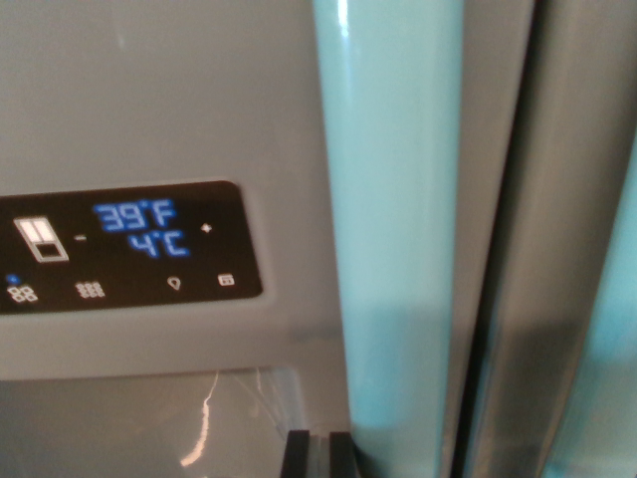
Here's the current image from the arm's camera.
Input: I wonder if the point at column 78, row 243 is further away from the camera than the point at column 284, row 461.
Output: Yes.
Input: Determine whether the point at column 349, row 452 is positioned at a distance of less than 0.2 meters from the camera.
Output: Yes.
